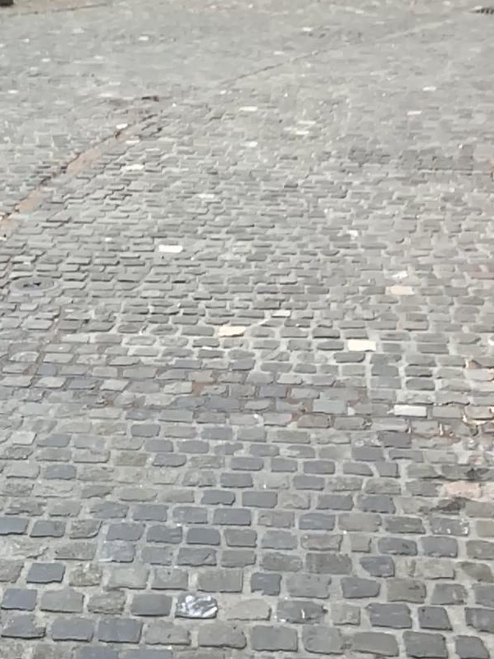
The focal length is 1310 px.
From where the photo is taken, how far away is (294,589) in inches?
115

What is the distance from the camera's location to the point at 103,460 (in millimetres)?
3565

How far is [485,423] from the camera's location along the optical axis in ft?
12.7

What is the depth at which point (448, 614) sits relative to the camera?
112 inches

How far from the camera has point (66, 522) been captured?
321 cm

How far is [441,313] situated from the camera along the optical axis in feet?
15.6

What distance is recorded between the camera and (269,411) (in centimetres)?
392

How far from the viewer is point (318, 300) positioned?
16.1 feet
